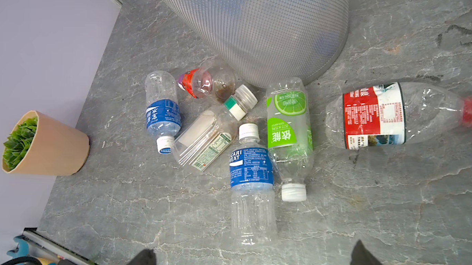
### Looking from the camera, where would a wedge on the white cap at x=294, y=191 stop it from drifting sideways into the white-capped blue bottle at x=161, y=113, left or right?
Left.

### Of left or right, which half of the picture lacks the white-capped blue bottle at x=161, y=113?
Right.

